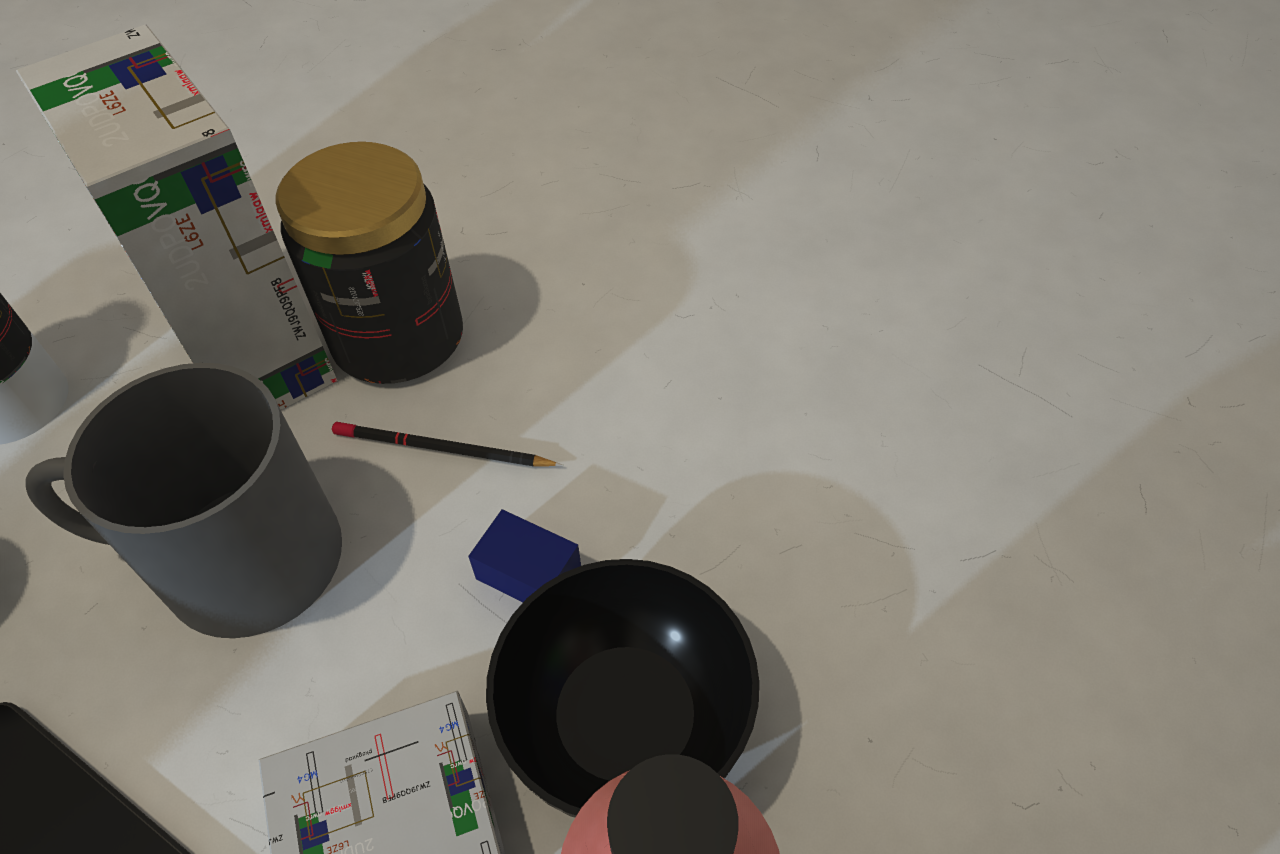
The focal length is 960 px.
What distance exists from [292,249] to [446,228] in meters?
0.162

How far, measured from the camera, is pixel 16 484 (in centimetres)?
51.6

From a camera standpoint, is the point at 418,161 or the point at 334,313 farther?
the point at 418,161

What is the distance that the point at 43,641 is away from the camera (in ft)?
1.513

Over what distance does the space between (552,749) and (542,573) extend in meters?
0.079

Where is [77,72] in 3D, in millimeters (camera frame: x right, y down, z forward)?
(-258, -163, 441)

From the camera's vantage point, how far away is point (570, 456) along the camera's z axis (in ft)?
1.707

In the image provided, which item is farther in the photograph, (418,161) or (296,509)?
(418,161)

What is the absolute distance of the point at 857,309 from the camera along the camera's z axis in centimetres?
58.1

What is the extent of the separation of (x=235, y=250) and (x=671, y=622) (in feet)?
0.888

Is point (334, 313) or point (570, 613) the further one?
point (334, 313)

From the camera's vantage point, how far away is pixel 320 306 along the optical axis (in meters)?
0.505

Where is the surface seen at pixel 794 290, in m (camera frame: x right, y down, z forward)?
(0.095, -0.084, 0.591)

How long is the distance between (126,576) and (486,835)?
9.41 inches

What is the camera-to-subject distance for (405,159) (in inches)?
19.34

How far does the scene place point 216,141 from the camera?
0.415 m

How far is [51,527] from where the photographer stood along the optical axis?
0.499 m
